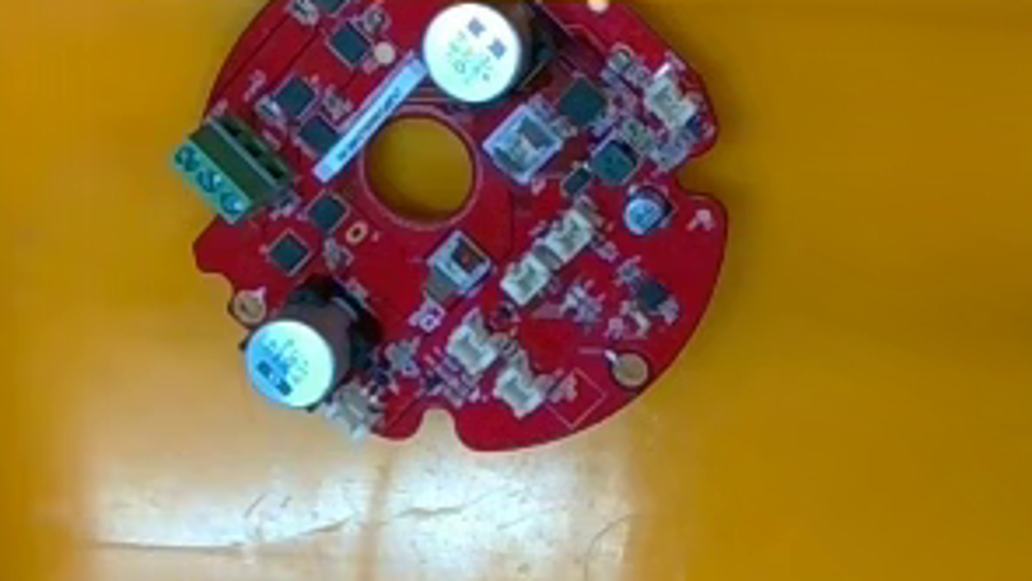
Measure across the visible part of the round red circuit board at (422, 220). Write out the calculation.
Real size: about 8.5 cm
Edges: (212, 211), (725, 235)
Size in pixels = sqrt((725 - 212)^2 + (235 - 211)^2) = 514 px
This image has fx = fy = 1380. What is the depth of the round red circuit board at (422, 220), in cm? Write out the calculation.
Distance = focal length * real size / size in pixels = 1380 * 8.5 / 514 = 22.8 cm
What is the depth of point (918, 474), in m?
0.268
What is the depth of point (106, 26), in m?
0.232
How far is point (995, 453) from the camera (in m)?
0.266
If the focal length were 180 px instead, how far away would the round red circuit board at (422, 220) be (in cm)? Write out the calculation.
Distance = focal length * real size / size in pixels = 180 * 8.5 / 514 = 3.0 cm
